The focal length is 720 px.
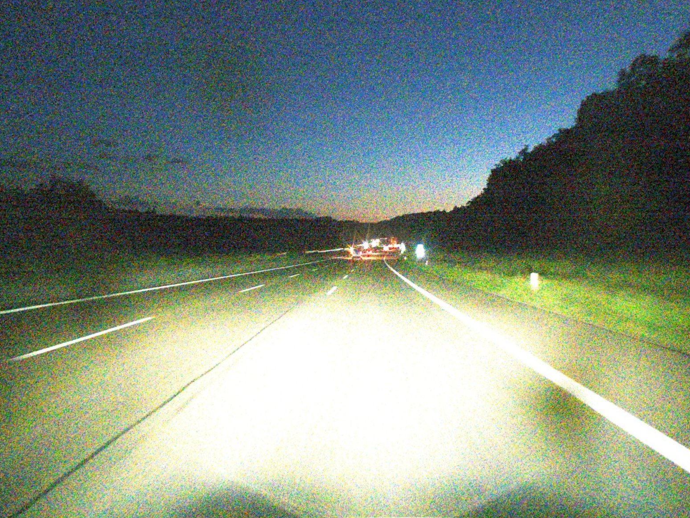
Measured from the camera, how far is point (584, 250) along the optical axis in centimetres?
3217

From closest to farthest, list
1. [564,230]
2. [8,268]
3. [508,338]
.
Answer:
[508,338] < [8,268] < [564,230]

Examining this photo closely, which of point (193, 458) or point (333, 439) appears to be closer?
point (193, 458)

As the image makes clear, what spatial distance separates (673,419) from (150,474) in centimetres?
495

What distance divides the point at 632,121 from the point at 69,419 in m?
74.0

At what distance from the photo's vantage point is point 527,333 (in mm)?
15009

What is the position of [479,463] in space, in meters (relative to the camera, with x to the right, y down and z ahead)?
(1.02, 1.48, 5.40)

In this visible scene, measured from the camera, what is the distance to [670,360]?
11.1m

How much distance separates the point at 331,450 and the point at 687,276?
18.1 meters

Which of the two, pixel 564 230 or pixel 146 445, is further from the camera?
pixel 564 230

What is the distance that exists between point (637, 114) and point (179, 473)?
72.4 metres

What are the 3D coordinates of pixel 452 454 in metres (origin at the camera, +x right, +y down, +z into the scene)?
(0.85, 1.47, 5.64)

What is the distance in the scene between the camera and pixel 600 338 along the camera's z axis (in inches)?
559

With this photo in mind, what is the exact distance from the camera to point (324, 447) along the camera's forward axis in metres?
5.85

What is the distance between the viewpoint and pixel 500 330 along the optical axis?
15614 millimetres

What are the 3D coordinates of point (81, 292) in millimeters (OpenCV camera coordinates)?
(-8874, 1074, 24680)

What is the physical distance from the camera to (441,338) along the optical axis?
547 inches

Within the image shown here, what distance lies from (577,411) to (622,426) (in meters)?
0.76

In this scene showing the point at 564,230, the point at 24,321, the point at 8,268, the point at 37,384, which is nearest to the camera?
the point at 37,384

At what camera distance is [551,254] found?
38.5m

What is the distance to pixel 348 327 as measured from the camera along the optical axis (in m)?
15.8

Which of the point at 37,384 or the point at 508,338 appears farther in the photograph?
the point at 508,338

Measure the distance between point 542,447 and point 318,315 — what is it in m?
12.8
